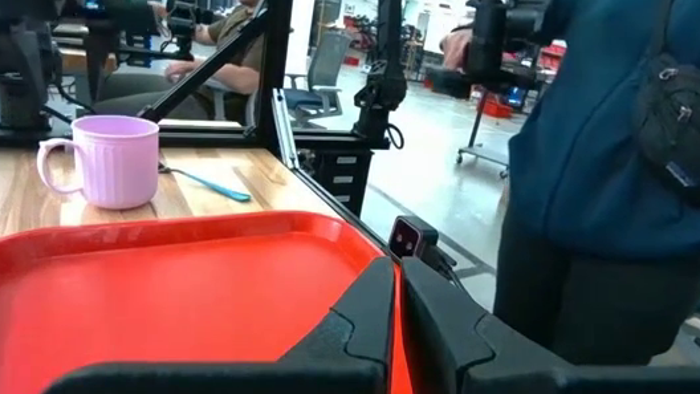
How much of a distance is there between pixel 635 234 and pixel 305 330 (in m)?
0.404

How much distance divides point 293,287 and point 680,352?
190.8 centimetres

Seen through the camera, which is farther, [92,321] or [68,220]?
[68,220]

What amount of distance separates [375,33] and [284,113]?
23.5cm

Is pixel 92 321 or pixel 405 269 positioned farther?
pixel 92 321

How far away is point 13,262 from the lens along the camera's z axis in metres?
0.368

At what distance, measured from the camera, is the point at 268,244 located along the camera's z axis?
0.475m

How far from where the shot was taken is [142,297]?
36.0cm

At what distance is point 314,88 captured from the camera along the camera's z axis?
353.5 cm

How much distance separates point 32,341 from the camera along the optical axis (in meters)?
0.299

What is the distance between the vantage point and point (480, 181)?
3685 mm

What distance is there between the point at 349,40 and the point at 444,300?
3.688m

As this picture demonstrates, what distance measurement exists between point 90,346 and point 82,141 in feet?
0.804

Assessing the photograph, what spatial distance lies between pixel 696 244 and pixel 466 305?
0.533m

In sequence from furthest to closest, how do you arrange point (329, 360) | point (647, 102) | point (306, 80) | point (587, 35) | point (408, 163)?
point (408, 163) → point (306, 80) → point (587, 35) → point (647, 102) → point (329, 360)

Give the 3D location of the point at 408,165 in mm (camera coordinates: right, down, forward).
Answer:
(526, -281, 3805)

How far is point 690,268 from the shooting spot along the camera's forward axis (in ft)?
1.598

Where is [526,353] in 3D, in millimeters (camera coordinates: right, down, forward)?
(25, 22, 60)

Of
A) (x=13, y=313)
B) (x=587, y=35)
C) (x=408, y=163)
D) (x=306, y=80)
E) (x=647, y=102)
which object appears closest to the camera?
(x=13, y=313)

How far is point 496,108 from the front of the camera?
16.495 ft

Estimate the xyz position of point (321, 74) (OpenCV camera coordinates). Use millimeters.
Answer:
(-228, -993, 3527)

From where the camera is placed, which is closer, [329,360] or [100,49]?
[329,360]

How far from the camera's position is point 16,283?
0.352 meters
